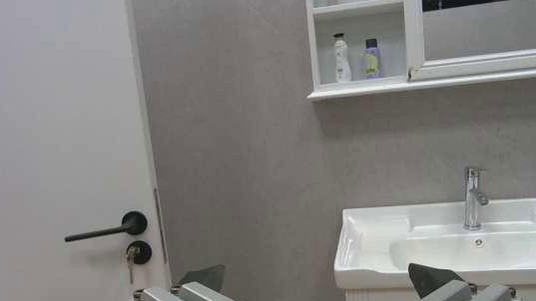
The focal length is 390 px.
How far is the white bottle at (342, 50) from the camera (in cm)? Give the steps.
Real span ≈ 14.5 cm
Edges: (341, 33), (344, 82)
Apparent span = √((344 − 341)² + (82 − 33)²) = 49 px
Depth = focal length × real span / apparent span = 390 × 14.5 / 49 = 115.4 cm
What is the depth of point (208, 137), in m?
1.360
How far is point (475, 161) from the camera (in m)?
1.224
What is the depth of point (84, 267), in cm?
83.5
